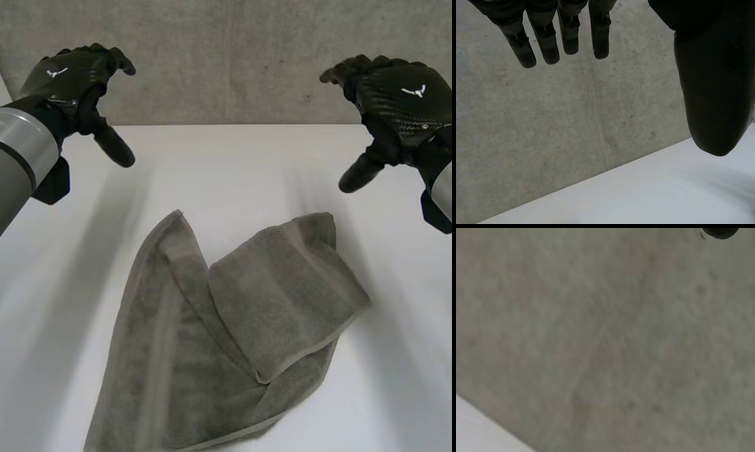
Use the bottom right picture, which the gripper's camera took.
Guess how far point [617, 327] is from the lens. Reply in plain English. Answer: Roughly 693 mm.
the camera and point [672, 356] more than 1000 mm apart? Answer: No
Please compute the straight-line distance between point [617, 327] and point [572, 257]. Reply in plain English. Answer: roughly 143 mm
What's the camera's distance to point [470, 286]? Reply in plain English. Answer: 784 mm or so.
Find the distance between point [628, 230] and the camera. Reply in plain English. Answer: The camera is 694 mm from point [628, 230].
